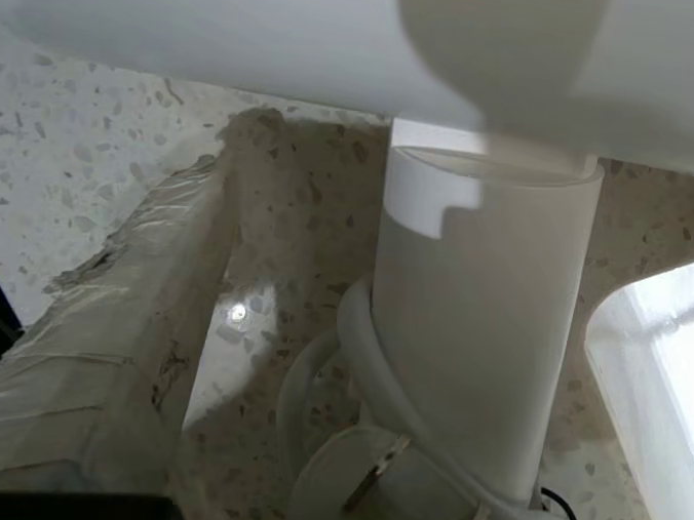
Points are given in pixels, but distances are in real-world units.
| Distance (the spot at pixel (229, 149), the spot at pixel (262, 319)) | 3.9 cm. |
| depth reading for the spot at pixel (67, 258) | 17.7 cm. |
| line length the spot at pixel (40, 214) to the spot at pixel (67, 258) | 1.3 cm. |
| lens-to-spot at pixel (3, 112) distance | 17.2 cm. |
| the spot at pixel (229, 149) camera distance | 15.6 cm. |
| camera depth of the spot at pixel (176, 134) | 16.0 cm. |
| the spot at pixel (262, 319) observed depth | 15.5 cm. |
